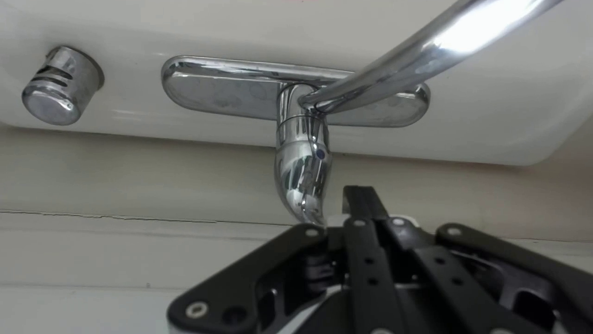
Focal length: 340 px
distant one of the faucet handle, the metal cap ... metal cap
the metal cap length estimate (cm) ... 6.9
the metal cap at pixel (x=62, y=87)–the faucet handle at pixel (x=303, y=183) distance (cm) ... 21.3
